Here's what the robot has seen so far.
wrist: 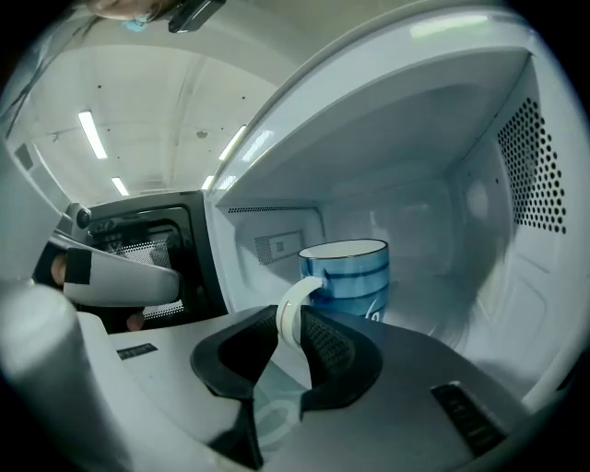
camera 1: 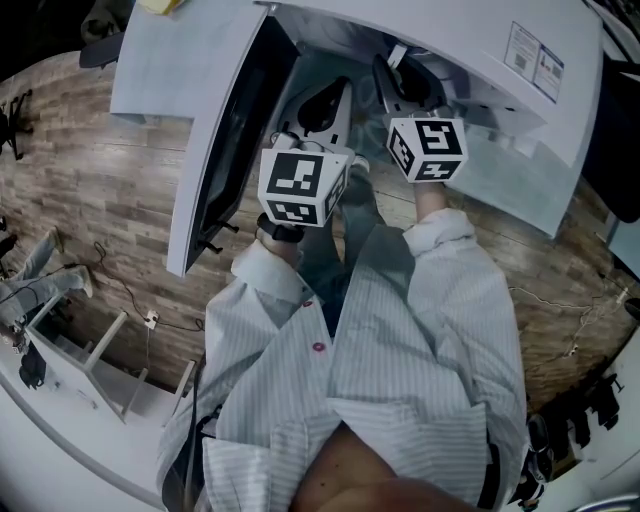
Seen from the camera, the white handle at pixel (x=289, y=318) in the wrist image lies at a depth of 92 mm.
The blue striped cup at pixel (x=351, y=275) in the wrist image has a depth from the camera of 98 mm.
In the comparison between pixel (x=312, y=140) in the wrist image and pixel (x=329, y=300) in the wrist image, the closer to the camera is pixel (x=312, y=140) in the wrist image.
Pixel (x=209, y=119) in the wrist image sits 2000 mm from the camera.
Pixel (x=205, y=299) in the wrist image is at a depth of 175 mm.
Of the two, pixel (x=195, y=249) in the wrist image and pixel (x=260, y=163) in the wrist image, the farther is pixel (x=195, y=249) in the wrist image.
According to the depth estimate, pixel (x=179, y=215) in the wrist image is 158 mm from the camera.
